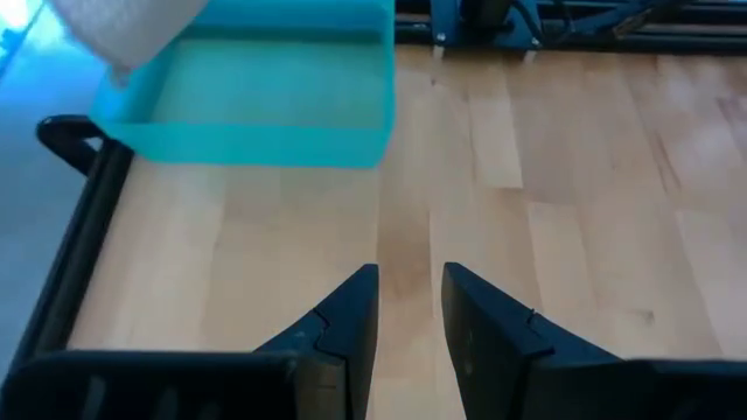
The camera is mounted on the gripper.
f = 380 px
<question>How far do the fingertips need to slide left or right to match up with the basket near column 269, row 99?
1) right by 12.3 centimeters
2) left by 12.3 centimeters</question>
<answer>2</answer>
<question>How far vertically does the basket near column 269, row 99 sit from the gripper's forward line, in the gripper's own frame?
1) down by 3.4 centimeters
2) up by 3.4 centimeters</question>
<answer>2</answer>
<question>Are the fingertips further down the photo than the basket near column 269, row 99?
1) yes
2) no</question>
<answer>1</answer>
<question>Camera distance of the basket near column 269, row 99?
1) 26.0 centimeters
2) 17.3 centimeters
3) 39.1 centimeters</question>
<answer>3</answer>
